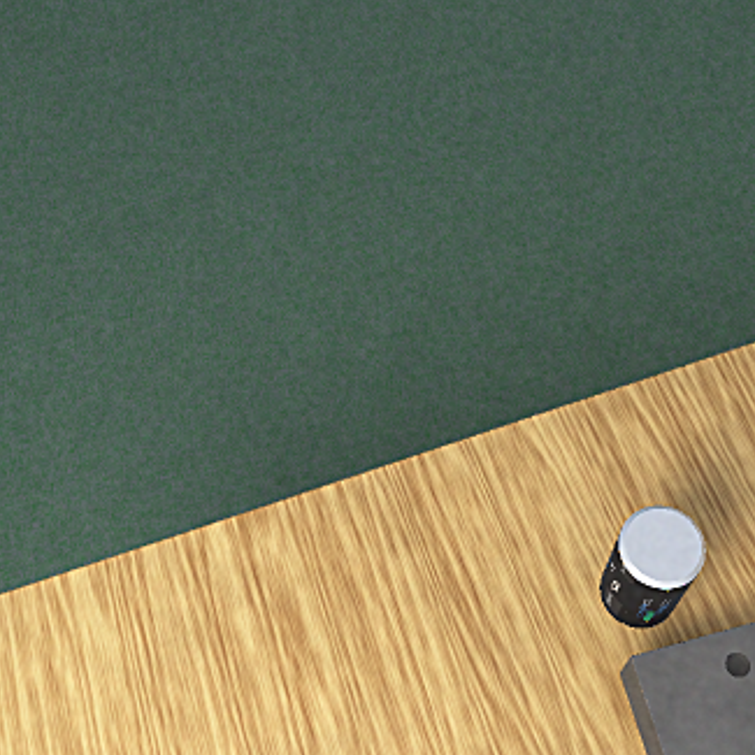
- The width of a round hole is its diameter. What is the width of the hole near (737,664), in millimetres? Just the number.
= 19
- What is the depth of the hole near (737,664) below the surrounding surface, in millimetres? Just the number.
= 11
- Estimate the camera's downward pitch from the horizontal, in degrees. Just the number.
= 61
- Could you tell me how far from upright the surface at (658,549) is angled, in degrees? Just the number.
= 90
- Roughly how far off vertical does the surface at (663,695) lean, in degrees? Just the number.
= 90
